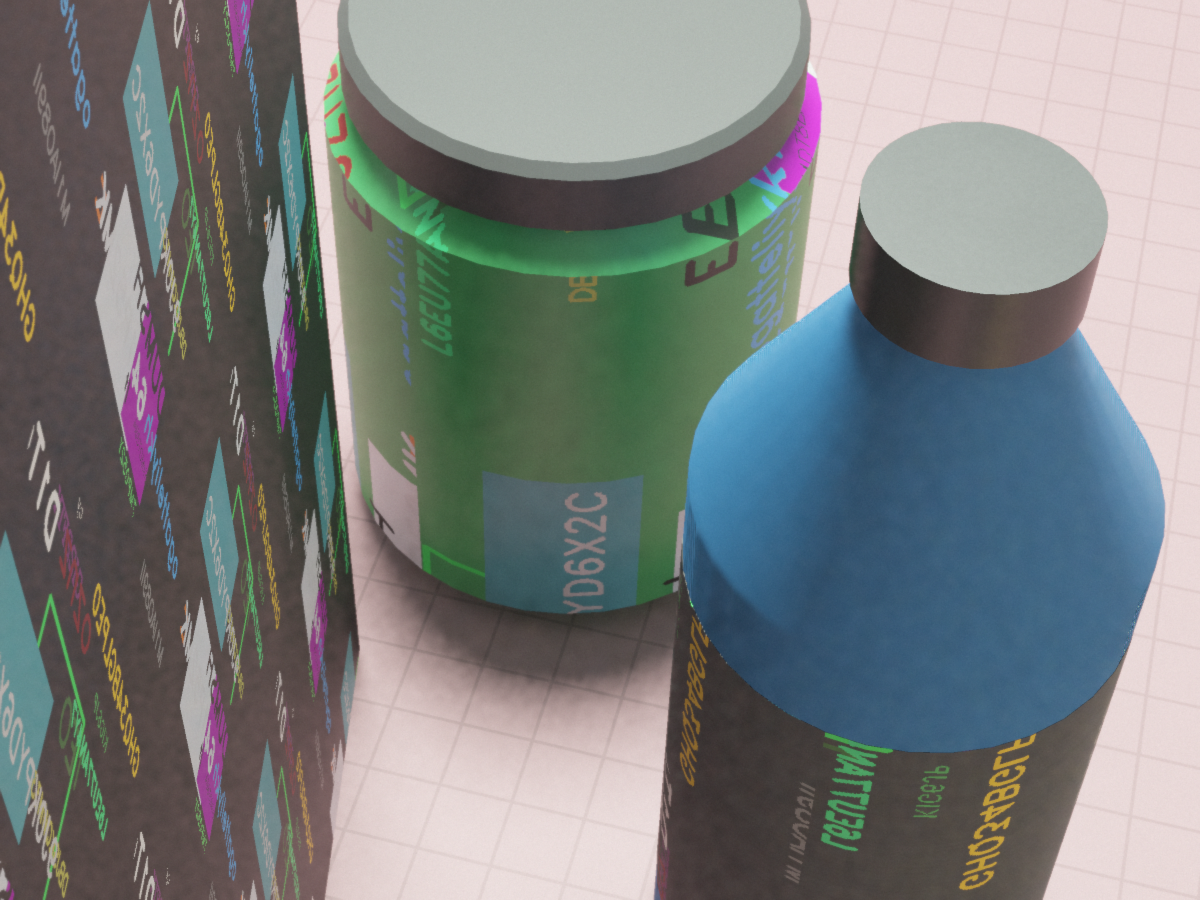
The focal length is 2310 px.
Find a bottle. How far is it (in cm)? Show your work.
Position in the image: (911, 553)
Endpoints: (686, 500), (1163, 538)
Apparent size = √((1163 - 686)² + (538 - 500)²) = 479 px
Actual size ≈ 6.5 cm
Depth = focal length · actual size / apparent size = 2310 · 6.5 / 479 = 31.3 cm
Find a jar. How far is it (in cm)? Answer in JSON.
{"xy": [559, 269], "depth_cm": 37.6}
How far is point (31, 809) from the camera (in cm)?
20.1
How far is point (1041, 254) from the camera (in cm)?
27.4
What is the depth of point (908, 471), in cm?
29.0
